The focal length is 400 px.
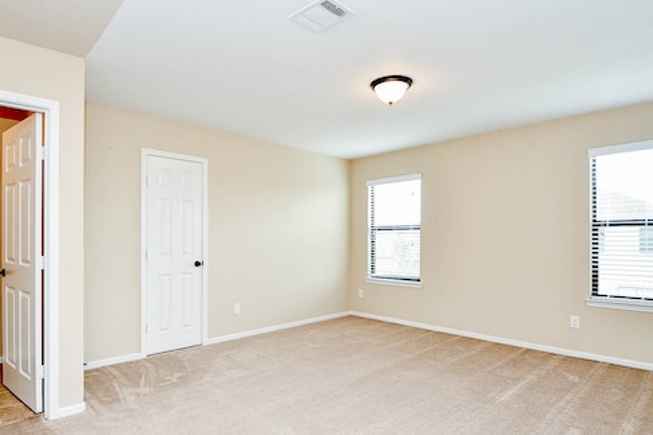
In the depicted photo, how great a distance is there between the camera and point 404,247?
5893 millimetres

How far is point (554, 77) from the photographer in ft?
11.3

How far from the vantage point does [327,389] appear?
3236 mm

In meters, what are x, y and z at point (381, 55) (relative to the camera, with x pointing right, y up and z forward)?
(0.38, 1.14, 2.96)

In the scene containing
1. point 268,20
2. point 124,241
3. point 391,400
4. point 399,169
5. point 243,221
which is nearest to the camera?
point 268,20

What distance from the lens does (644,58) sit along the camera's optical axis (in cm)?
316

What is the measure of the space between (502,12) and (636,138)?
2652 mm

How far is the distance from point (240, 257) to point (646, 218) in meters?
4.24

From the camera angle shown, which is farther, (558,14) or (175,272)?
(175,272)

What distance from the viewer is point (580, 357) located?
4.34m

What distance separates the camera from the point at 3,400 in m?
2.76

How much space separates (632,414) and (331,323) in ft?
11.4

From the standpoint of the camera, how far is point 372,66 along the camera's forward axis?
3137mm

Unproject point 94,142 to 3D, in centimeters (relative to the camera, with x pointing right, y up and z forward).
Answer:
(-228, 74, 375)

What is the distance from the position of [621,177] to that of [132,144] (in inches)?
194

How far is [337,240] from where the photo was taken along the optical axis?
20.9 ft

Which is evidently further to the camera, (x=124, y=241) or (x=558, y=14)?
(x=124, y=241)

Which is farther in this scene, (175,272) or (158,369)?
(175,272)

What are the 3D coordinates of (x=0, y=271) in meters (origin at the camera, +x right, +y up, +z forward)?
(-2.75, -0.45, 3.09)

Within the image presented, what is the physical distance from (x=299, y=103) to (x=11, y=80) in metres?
2.29

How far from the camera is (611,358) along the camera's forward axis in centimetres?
419

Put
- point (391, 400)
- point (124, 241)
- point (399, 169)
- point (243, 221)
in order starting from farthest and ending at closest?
point (399, 169) → point (243, 221) → point (124, 241) → point (391, 400)

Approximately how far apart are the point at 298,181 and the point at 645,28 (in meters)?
3.91
